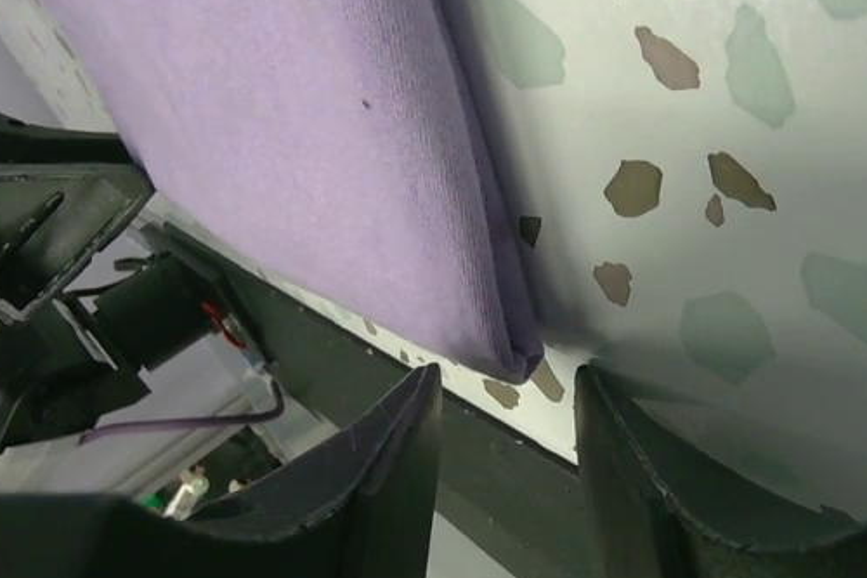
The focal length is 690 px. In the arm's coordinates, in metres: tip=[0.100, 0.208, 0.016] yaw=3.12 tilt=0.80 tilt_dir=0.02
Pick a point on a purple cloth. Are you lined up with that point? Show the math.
Purple cloth: pixel (248, 14)
Going straight down, the gripper lands at: (512, 374)
Offset right in the picture ≈ -0.068 m
Offset up in the picture ≈ 0.059 m
Picture right, in the arm's axes = (cos(yaw), sin(yaw)) = (cos(3.12), sin(3.12)) = (-1.000, 0.022)
Picture up, in the arm's axes = (-sin(yaw), cos(yaw)) = (-0.022, -1.000)
Move = offset right · picture right + offset up · picture up = -0.068 · (-1.000, 0.022) + 0.059 · (-0.022, -1.000) = (0.067, -0.060) m
New position = tip + move = (0.100, 0.208) + (0.067, -0.060) = (0.167, 0.148) m
Length of the move = √(0.067² + (-0.060)²) = 0.090 m
Lined up (within 0.02 m)? 0.090 ≥ 0.02, so no
